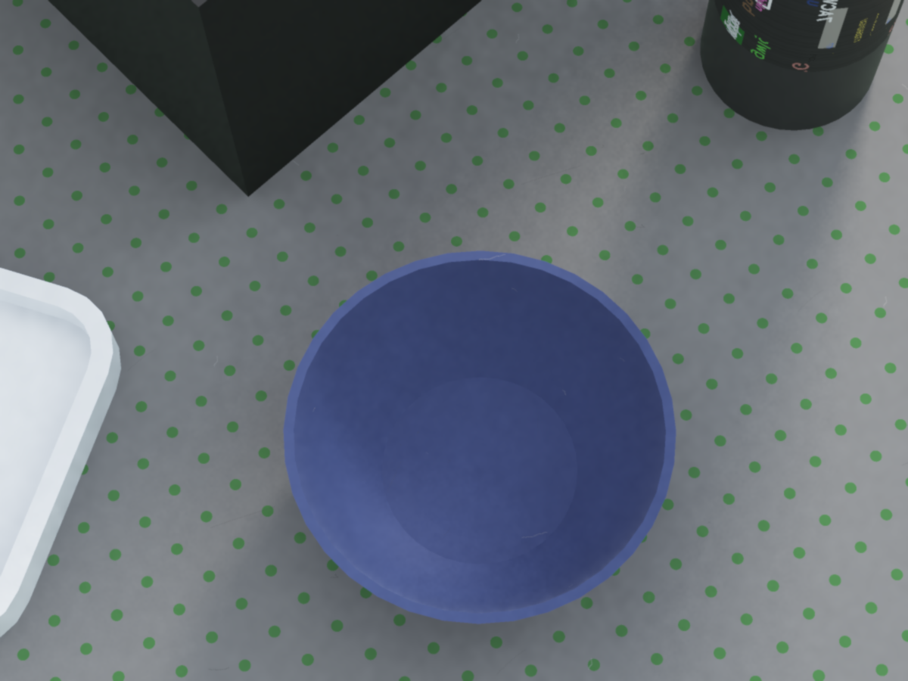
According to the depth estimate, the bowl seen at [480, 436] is 60.3 centimeters from the camera.
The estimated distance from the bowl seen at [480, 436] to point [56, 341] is 13.9 centimeters.
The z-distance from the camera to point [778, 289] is 62.4 centimeters.
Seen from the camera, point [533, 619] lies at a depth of 58.6 centimeters.
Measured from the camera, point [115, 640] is 58.5 centimeters away.
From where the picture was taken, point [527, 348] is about 60.4 centimeters away.
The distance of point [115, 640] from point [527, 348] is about 15.5 centimeters.
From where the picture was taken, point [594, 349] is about 59.2 centimeters away.
